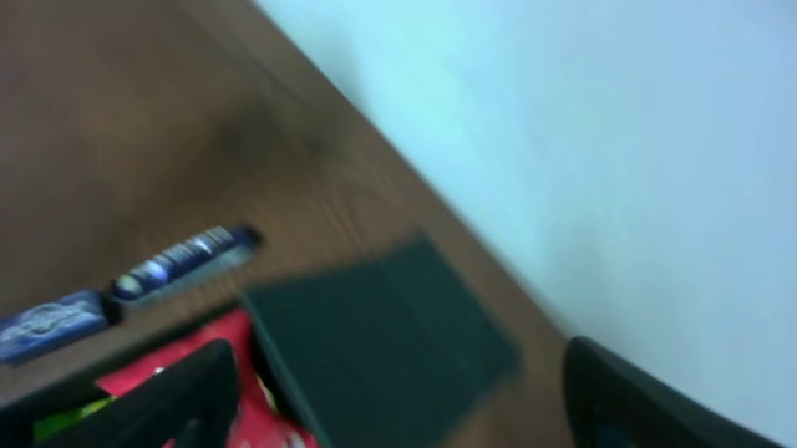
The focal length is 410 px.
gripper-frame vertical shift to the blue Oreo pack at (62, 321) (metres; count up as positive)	-0.16
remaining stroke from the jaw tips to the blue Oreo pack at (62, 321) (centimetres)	22
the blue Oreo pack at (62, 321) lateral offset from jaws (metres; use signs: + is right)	-0.30
